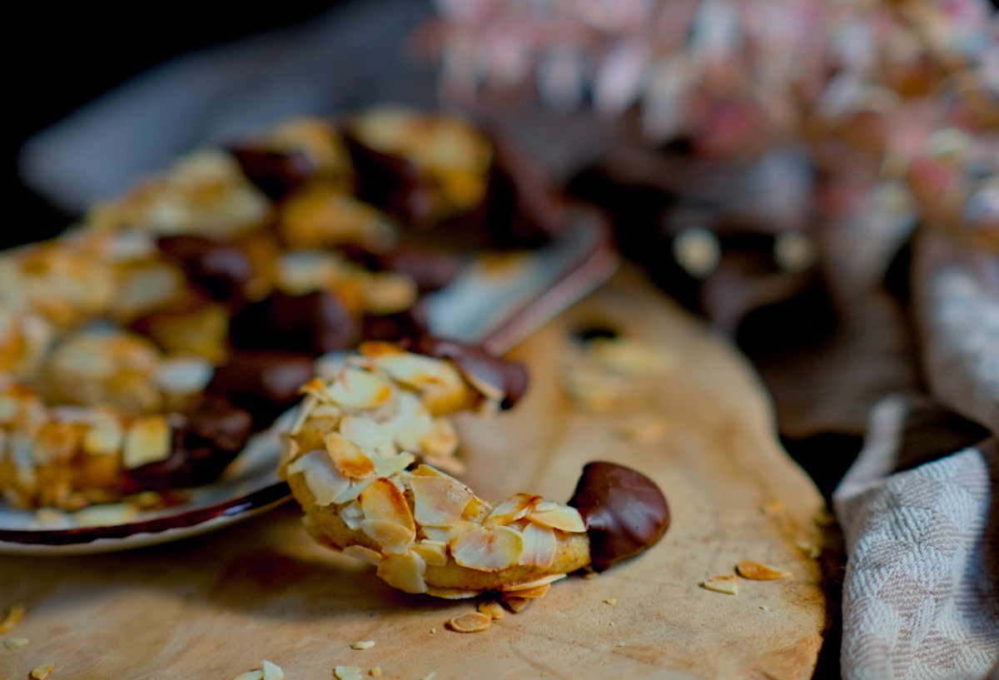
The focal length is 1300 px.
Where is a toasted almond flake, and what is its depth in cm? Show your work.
Pixel: (488, 548)
Edge pixels: (450, 551), (523, 546)
Apparent span = √((523 - 450)² + (551 - 546)²) = 73 px
Physical span ≈ 1.3 cm
Depth = focal length · physical span / apparent span = 1300 · 1.3 / 73 = 23.2 cm
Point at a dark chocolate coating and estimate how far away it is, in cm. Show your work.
Pixel: (295, 325)
Edge pixels: (230, 325), (359, 325)
Apparent span = 359 - 230 = 129 px
Physical span ≈ 3.0 cm
Depth = focal length · physical span / apparent span = 1300 · 3.0 / 129 = 30.2 cm
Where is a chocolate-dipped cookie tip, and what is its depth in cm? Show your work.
Pixel: (618, 511)
Edge pixels: (600, 461), (634, 554)
Apparent span = √((634 - 600)² + (554 - 461)²) = 99 px
Physical span ≈ 1.9 cm
Depth = focal length · physical span / apparent span = 1300 · 1.9 / 99 = 24.9 cm
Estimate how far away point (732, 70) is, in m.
0.368
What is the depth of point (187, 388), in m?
0.291
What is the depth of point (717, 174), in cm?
39.7
